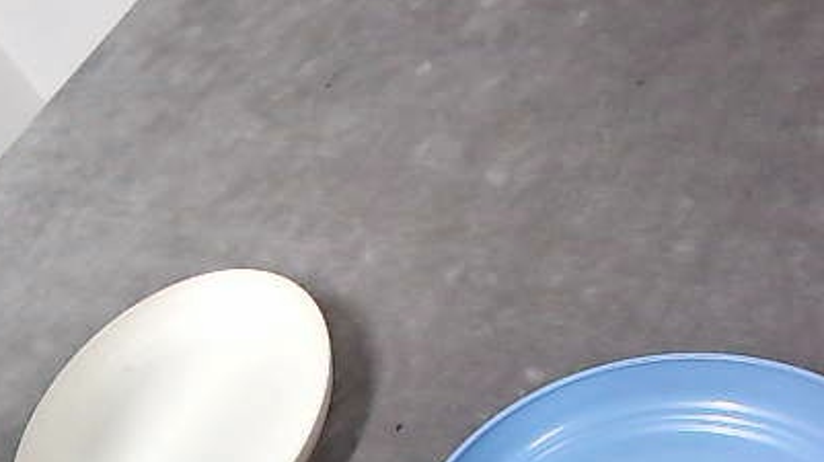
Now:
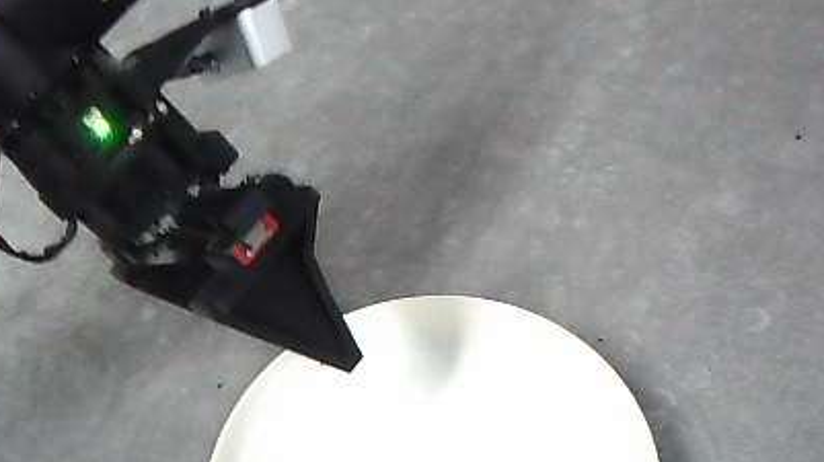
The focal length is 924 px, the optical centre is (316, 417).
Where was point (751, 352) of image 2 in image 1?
out of view
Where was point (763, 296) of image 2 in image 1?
out of view
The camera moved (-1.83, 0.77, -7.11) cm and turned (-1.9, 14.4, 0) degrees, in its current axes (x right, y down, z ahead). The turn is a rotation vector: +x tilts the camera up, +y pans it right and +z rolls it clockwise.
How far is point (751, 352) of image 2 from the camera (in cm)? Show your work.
Match in image 1: out of view, so can't triangulate
Depth ~ 44.2 cm
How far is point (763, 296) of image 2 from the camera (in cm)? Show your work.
Match in image 1: out of view, so can't triangulate
Depth ~ 45.6 cm
